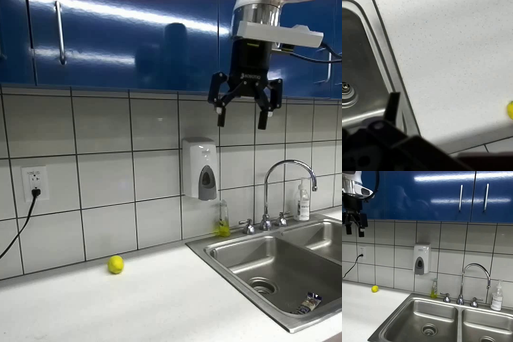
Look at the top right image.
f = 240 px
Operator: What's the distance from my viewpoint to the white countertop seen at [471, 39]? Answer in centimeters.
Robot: Around 64.4 cm
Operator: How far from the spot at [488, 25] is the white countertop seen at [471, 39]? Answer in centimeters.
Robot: Around 5.7 cm
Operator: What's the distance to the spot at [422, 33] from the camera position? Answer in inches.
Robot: Around 24.3 in
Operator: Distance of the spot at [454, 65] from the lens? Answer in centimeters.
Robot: Around 67.6 cm
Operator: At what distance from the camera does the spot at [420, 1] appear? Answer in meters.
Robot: Around 0.579 m
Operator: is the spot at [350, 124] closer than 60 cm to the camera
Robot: No
